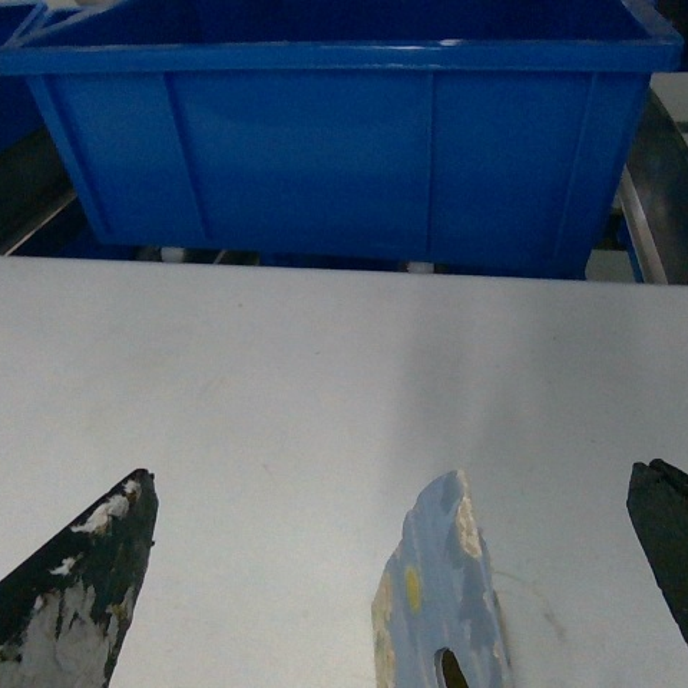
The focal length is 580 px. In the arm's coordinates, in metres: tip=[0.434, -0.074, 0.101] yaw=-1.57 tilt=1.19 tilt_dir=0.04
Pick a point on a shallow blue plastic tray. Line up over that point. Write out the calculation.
Shallow blue plastic tray: pixel (406, 129)
Going straight down, the gripper lands at: (420, 666)
Gap right in the picture ≈ 0.020 m, after correcting for the viewing angle (in raw pixels, the point is left of the landing spot)
Gap up in the picture ≈ 0.303 m
Picture right, in the arm's axes = (cos(yaw), sin(yaw)) = (cos(-1.57), sin(-1.57)) = (0.001, -1.000)
Picture up, in the arm's axes = (-sin(yaw), cos(yaw)) = (1.000, 0.001)
Move = gap right × picture right + gap up × picture up = 0.020 × (0.001, -1.000) + 0.303 × (1.000, 0.001) = (0.303, -0.020) m
Goal = tip + move = (0.434, -0.074) + (0.303, -0.020) = (0.737, -0.094) m
Length of the move = √(0.303² + (-0.020)²) = 0.304 m
Lined up already (within 0.02 m)? 0.304 ≥ 0.02, so no
